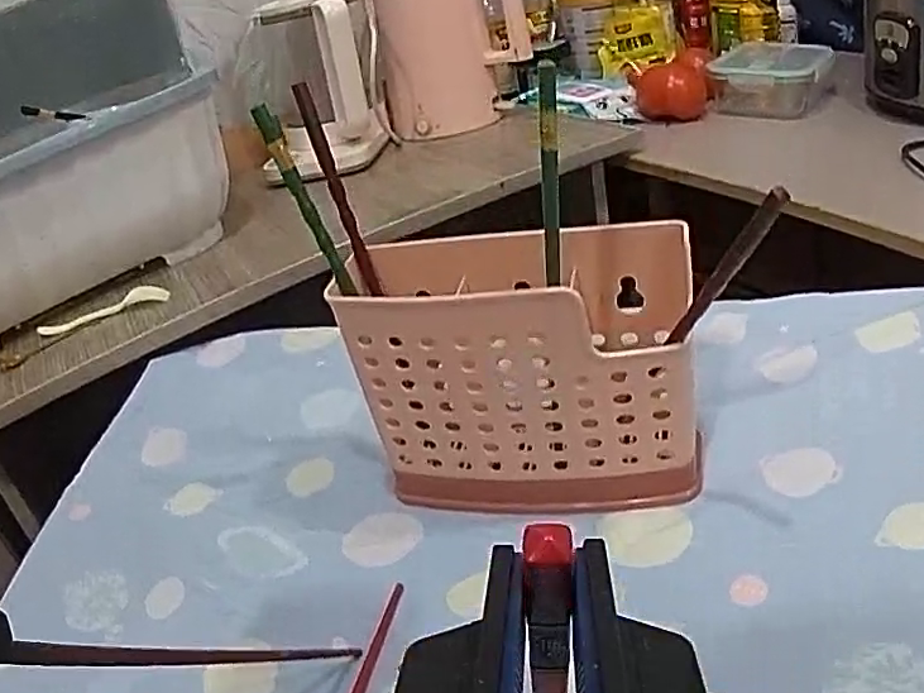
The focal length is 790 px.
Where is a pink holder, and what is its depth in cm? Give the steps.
Location: (515, 392)
Edge pixels: (362, 387), (690, 360)
Apparent size = √((690 − 362)² + (387 − 360)²) = 329 px
Actual size ≈ 18.1 cm
Depth = focal length × actual size ÷ apparent size = 790 × 18.1 ÷ 329 = 43.5 cm
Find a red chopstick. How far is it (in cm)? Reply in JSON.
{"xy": [395, 598], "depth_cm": 41.4}
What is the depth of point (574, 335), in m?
0.383
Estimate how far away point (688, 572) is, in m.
0.398
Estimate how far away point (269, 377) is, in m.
0.601
